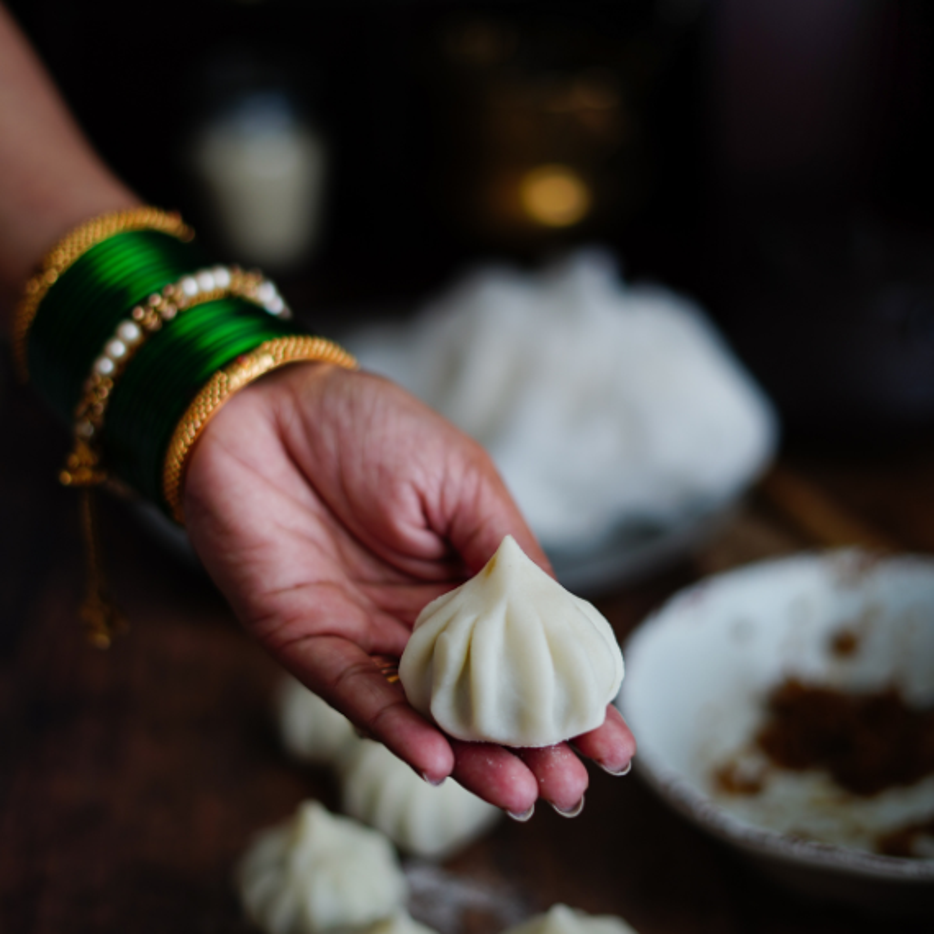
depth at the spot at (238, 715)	49.4cm
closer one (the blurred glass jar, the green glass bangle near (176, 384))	the green glass bangle
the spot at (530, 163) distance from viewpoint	74.1cm
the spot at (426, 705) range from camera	33.5cm
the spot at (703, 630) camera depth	45.8cm
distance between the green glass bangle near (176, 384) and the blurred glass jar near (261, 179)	42.3cm
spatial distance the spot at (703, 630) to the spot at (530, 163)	34.6cm
